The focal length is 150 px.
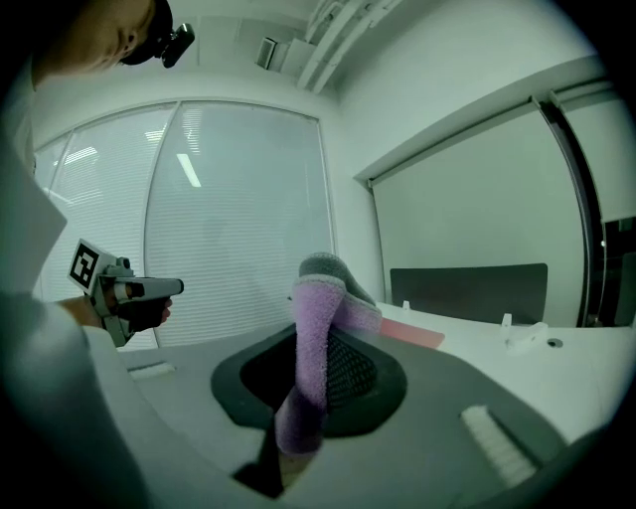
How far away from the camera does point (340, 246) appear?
43.53 inches

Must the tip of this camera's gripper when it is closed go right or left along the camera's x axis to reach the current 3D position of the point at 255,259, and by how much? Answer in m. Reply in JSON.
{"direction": "left", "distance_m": 0.352}

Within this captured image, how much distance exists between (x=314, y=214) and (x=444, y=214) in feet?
2.885

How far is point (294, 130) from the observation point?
1.068 metres

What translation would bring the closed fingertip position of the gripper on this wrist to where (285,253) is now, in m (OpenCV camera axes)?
(-0.182, -0.048, 0.847)

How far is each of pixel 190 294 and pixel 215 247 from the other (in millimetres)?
317

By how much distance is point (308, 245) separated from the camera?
1.019 m

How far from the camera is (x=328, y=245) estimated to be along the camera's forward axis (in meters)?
1.078

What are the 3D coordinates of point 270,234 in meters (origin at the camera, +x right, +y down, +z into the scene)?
(-0.281, -0.114, 0.928)

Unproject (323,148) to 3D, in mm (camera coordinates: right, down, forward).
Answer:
(72, -895, 1152)

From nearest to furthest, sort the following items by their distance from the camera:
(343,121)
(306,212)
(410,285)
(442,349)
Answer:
(442,349) < (410,285) < (306,212) < (343,121)

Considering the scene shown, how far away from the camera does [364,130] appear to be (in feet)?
3.686

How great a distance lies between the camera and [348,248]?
3.708 feet

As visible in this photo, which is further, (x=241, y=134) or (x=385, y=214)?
(x=385, y=214)

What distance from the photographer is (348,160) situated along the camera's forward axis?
4.044 ft

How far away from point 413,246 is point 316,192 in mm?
829

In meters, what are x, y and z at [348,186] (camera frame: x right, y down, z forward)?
(0.279, -0.554, 1.193)

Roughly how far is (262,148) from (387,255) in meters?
1.310

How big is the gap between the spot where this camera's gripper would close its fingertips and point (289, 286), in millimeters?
863

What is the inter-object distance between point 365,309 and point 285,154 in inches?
48.48

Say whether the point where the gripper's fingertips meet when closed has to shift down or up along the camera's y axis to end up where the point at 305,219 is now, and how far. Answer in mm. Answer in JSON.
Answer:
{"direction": "up", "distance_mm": 282}

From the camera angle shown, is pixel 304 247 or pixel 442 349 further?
pixel 304 247

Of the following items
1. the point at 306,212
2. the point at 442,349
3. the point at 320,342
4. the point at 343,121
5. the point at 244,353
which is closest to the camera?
the point at 244,353

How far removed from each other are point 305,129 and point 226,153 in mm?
715

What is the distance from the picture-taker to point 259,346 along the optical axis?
6.9 centimetres

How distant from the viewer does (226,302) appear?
30.79 inches

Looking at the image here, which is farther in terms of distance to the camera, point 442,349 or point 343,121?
point 343,121
